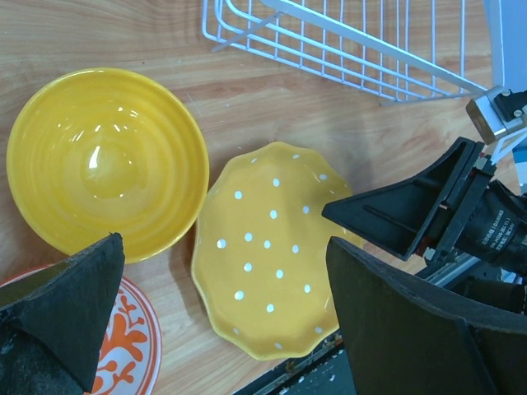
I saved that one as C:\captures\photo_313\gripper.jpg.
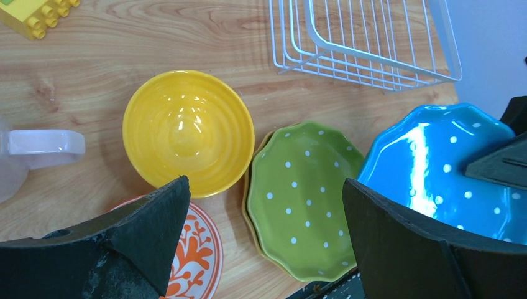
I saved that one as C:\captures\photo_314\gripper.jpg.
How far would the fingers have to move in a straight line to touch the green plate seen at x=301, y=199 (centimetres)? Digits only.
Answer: 19.5
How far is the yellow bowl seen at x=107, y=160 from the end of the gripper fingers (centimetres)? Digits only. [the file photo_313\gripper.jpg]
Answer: 13.9
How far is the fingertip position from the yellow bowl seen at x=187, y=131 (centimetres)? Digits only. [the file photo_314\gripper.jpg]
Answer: 16.3
